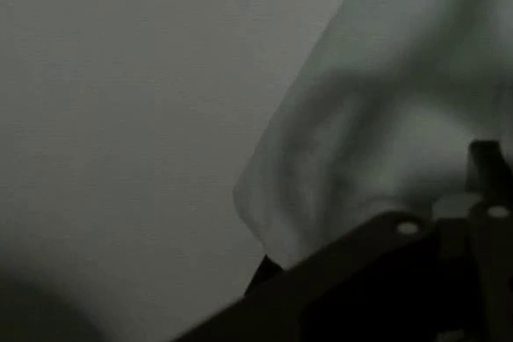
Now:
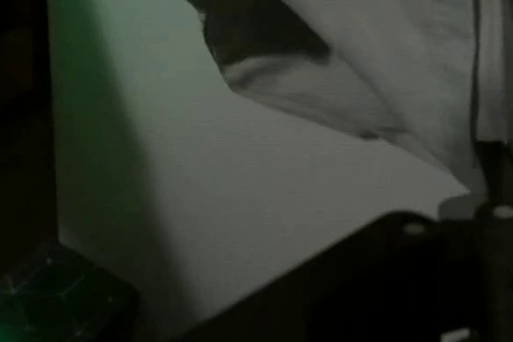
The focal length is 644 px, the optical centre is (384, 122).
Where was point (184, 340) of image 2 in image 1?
on the gripper
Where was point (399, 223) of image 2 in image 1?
on the gripper
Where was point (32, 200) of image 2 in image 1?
out of view
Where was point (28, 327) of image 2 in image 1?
out of view
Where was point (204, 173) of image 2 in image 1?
out of view
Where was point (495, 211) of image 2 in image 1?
on the gripper
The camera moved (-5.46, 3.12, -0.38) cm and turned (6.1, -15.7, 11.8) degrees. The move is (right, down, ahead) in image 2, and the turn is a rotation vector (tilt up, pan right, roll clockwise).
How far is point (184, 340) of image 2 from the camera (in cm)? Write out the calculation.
Match in image 1: it moves with the camera, so can't triangulate
Estimated depth ≈ 9.2 cm
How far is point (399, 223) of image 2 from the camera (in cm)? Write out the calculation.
Match in image 1: it moves with the camera, so can't triangulate
Estimated depth ≈ 12.0 cm
